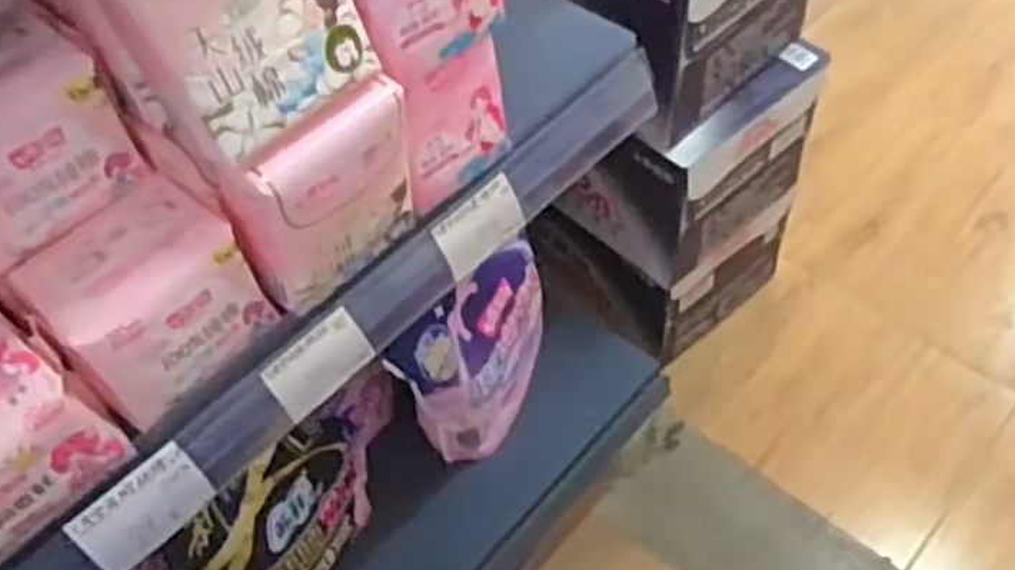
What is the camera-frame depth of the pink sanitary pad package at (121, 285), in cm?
49.0
